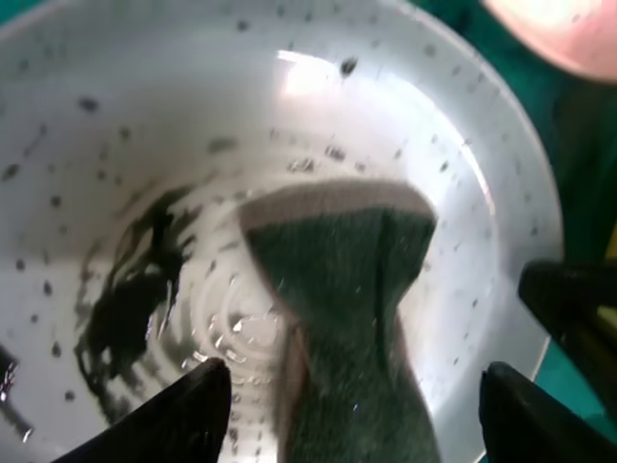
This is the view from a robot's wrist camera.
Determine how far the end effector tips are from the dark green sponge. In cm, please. 3.5 cm
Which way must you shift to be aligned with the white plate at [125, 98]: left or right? Left
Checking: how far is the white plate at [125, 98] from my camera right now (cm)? 10.1 cm
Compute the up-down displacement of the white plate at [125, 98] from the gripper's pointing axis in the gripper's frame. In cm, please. 5.7 cm up
